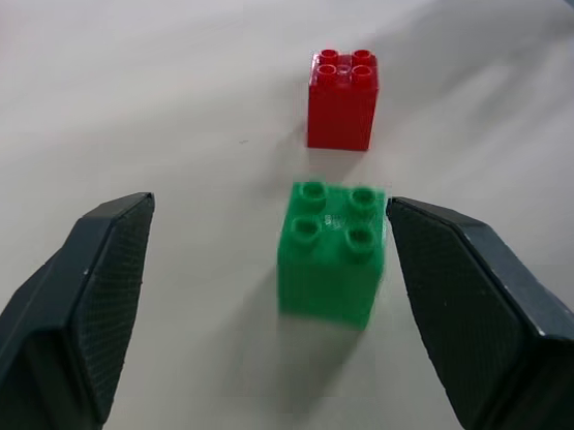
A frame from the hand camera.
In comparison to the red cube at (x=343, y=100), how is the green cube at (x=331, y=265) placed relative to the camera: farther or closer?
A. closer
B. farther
A
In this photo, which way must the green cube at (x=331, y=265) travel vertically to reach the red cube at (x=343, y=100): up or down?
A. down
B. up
B
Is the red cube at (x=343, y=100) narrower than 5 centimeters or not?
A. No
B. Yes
B
